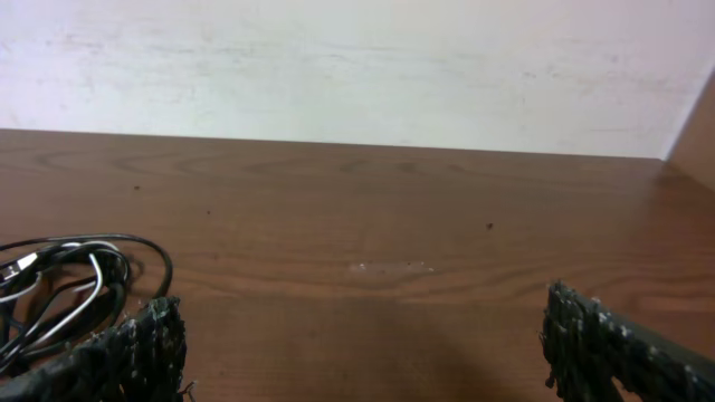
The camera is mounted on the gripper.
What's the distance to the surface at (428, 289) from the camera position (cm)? The surface at (428, 289) sits about 33.1 cm away.
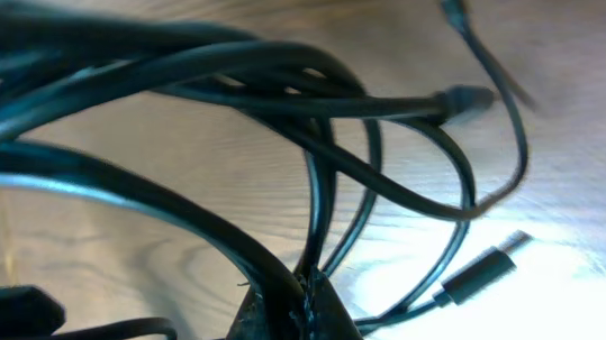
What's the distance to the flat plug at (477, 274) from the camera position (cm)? The flat plug at (477, 274) sits about 24.9 cm away.
